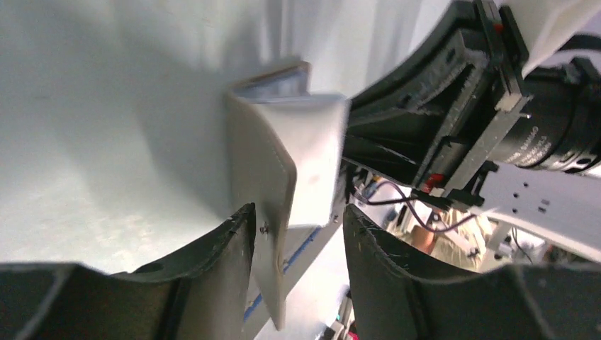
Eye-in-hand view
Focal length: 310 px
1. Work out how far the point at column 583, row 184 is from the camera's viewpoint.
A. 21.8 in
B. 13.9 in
B
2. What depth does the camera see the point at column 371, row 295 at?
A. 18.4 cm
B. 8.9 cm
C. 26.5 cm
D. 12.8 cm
B
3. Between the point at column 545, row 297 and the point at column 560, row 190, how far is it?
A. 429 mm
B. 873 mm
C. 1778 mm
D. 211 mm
A
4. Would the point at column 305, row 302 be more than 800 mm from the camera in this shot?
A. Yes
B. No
B
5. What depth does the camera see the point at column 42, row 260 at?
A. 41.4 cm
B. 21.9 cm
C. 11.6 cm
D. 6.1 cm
C
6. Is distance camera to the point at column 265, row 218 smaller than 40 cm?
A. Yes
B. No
A
